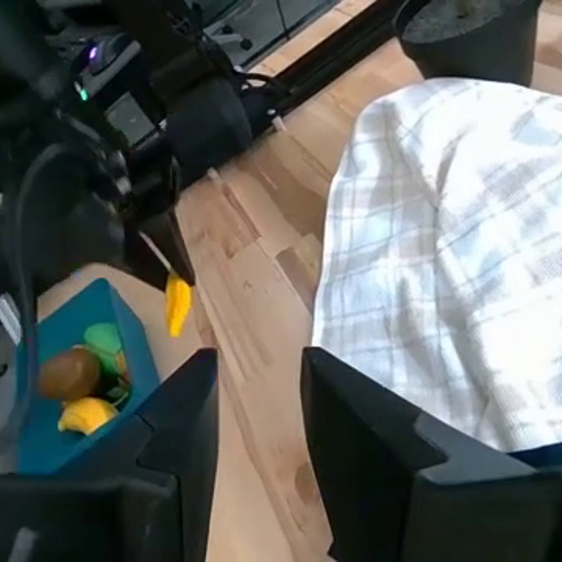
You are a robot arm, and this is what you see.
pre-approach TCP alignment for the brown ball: left by 5.8 inches and down by 7.5 inches
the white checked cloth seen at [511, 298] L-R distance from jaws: right by 7.3 inches
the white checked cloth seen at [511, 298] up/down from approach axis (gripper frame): down by 2.9 inches
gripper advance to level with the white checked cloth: 8.5 inches
